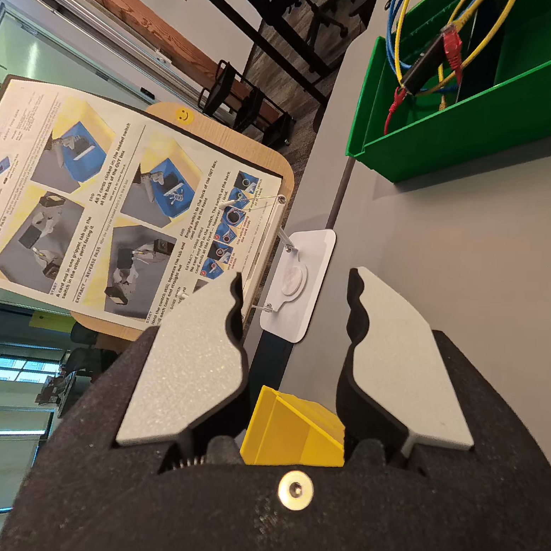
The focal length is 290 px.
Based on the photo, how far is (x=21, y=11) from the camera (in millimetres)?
3127

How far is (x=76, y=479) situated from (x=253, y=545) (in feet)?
0.120

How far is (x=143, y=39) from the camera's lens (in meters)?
2.562

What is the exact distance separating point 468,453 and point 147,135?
1.602ft

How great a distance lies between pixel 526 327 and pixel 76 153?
573mm

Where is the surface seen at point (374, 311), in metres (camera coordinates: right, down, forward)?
(0.035, 0.013, 0.095)

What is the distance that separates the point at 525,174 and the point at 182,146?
1.435 feet

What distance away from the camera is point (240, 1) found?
474.7 centimetres

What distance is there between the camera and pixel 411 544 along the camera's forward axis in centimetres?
3.9

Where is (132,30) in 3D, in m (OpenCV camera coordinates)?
(-1.111, -1.942, 2.511)

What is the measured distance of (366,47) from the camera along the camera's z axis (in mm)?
678

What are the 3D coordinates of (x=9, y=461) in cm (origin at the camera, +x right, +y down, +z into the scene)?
(-322.6, 231.2, 370.8)

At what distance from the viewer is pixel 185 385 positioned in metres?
0.073

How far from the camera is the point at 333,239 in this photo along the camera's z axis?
1.725ft

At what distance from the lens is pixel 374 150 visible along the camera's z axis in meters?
0.388

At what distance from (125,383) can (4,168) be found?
51.0 cm

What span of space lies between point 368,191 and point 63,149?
1.497 feet

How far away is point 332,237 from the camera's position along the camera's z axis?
531mm
